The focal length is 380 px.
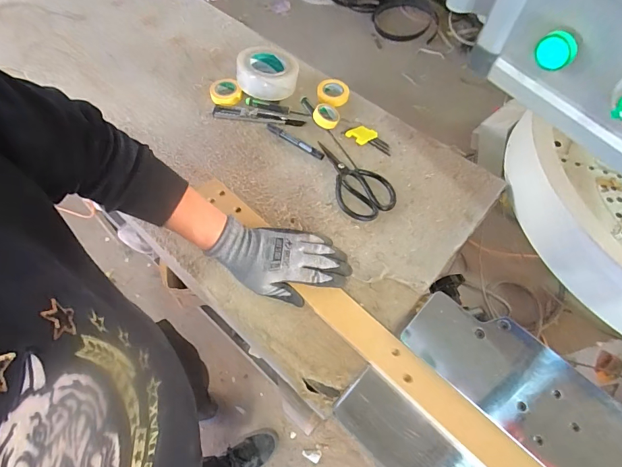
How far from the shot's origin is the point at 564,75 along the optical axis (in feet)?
1.010

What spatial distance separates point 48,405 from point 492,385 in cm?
80.9

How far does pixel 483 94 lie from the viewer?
214.8cm

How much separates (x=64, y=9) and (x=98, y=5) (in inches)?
3.27

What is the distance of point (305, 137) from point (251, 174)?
132mm

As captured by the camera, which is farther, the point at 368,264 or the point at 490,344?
the point at 490,344

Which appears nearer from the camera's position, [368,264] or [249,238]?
[249,238]

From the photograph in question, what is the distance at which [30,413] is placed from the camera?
0.213 meters

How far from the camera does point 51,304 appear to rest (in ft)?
0.788

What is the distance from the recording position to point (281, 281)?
21.12 inches

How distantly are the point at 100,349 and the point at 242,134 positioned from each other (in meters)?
0.536

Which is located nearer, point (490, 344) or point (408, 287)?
point (408, 287)

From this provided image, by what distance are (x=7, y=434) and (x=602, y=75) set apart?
0.453 metres

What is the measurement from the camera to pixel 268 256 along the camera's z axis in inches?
20.84

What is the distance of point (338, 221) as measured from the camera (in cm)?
63.7

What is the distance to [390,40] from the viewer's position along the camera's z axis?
2.257 m

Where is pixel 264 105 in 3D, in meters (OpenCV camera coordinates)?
(-0.094, -0.256, 0.753)

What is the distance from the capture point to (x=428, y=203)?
662 mm

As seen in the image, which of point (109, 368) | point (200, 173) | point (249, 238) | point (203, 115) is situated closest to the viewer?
point (109, 368)

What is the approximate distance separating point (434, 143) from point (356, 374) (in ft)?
1.498

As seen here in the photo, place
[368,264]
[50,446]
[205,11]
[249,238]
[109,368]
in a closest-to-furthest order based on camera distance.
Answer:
[50,446]
[109,368]
[249,238]
[368,264]
[205,11]

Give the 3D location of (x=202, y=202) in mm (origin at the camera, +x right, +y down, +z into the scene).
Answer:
(-147, -42, 508)

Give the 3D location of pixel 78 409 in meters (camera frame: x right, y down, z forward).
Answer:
(-0.155, 0.118, 0.251)
